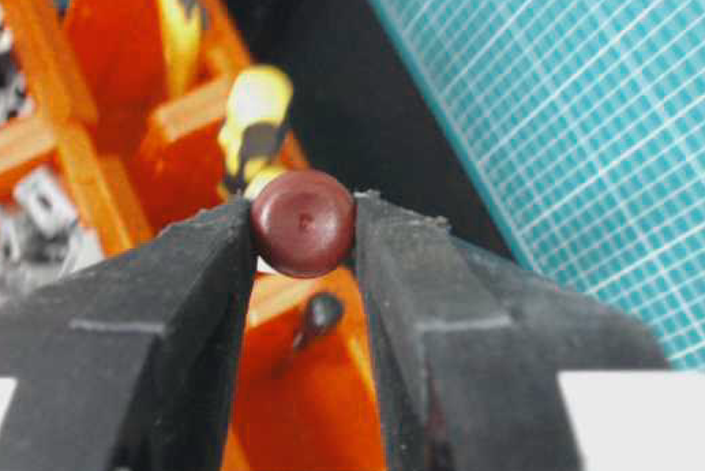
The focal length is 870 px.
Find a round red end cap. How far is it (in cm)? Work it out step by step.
Location: (302, 224)
Opposite edges: (303, 171), (303, 277)
Apparent span = 277 - 171 = 106 px
Physical span ≈ 1.9 cm
Distance from the camera = focal length × physical span / apparent span = 870 × 1.9 / 106 = 15.6 cm
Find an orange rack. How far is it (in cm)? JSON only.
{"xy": [134, 33], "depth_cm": 53.0}
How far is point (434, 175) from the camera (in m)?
0.58
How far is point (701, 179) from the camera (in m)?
0.42
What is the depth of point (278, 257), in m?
0.15
